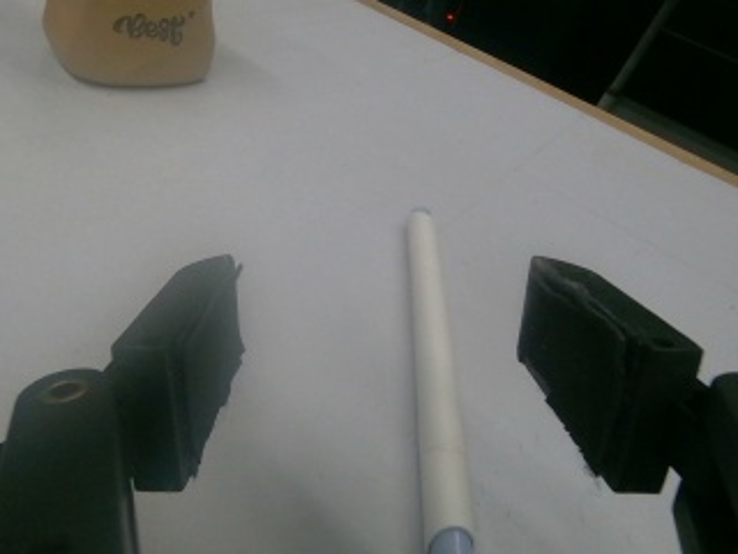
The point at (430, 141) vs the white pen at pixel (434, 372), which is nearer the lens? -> white pen at pixel (434, 372)
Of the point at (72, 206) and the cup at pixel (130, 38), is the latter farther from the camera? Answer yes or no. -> Yes
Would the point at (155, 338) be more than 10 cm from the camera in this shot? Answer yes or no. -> No
